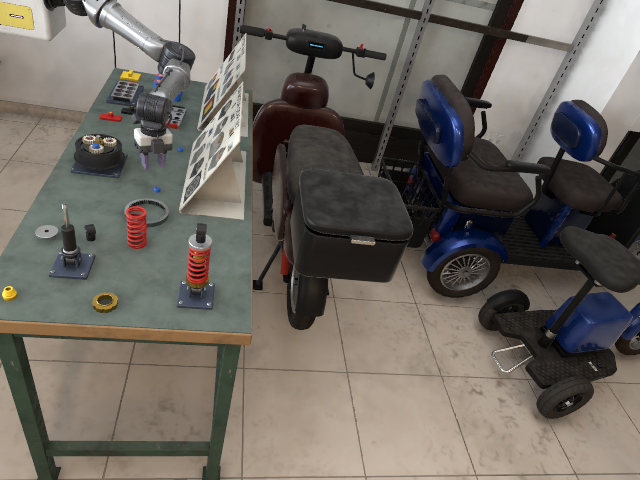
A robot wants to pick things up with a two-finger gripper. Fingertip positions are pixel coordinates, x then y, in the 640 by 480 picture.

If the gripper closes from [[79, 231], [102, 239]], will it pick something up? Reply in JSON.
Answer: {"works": true}

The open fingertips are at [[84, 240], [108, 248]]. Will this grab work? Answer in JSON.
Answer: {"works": false, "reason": "slips"}

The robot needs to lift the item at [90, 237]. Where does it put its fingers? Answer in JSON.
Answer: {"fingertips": [[76, 233], [103, 238]]}

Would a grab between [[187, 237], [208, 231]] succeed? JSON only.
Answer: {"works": true}

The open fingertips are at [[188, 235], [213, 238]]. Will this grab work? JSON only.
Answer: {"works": true}

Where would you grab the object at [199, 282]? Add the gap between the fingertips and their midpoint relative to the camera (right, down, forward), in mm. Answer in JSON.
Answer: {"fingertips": [[186, 233], [214, 240]], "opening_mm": 64, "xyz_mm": [-264, -6, 1061]}

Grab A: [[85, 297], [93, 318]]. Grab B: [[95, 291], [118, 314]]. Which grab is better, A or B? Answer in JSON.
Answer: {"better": "B", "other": "slips"}

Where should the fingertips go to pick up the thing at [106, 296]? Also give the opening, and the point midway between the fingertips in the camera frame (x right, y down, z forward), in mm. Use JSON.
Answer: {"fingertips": [[86, 305], [123, 300]], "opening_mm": 79, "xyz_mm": [-496, 146, 1106]}

